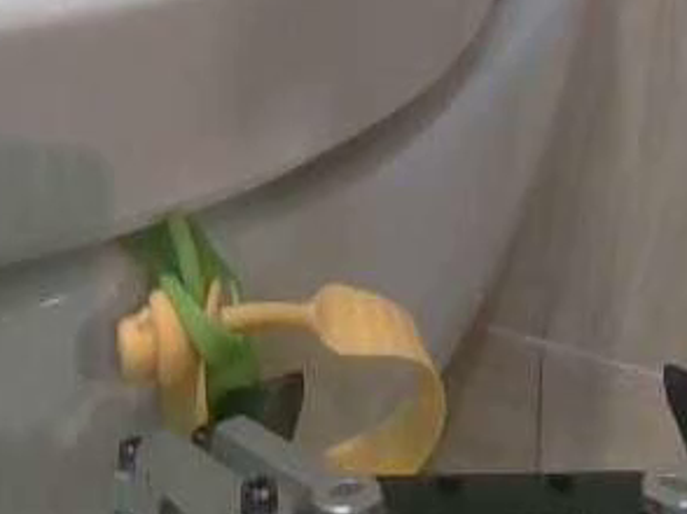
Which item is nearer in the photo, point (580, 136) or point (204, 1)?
point (204, 1)

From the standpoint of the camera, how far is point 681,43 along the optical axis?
0.735m

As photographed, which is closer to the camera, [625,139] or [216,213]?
[216,213]

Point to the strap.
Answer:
(332,367)

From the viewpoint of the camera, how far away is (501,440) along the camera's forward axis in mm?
839

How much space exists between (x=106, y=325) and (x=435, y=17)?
0.391 feet

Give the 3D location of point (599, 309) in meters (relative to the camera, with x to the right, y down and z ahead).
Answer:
(0.291, 0.045, 0.841)

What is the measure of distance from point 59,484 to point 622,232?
2.404ft

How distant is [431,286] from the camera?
0.884 ft

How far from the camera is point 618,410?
2.749 feet

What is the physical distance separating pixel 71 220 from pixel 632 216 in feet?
2.426

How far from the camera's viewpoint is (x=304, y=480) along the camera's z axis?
0.134 metres

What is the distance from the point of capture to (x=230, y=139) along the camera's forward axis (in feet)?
0.595

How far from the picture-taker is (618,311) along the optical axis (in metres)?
0.836

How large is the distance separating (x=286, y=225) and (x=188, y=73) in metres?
0.047

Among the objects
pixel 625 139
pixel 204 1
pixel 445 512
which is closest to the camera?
pixel 445 512

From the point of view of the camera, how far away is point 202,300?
0.180 m

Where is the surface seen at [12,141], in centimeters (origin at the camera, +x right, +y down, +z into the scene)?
(-6.2, -1.7, 15.4)
